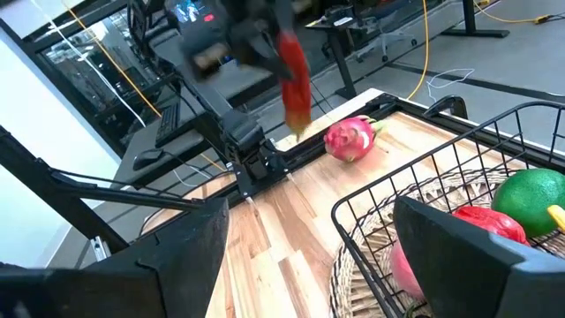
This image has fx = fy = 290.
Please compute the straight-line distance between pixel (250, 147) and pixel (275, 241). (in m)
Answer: Around 0.21 m, point to point.
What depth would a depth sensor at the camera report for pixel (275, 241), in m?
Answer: 0.52 m.
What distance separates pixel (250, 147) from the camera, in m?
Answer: That's 0.62 m.
